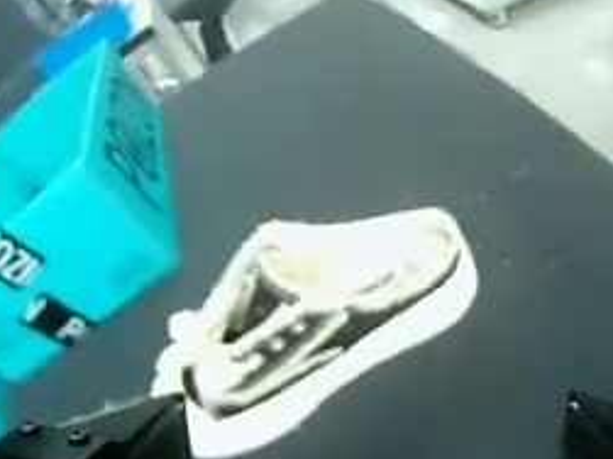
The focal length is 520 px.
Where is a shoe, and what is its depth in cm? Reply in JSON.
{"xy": [313, 306], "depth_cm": 29.2}
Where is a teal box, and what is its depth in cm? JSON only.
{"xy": [62, 233], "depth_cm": 42.6}
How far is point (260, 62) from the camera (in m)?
0.745
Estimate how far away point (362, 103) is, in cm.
56.3
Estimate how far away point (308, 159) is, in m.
0.536
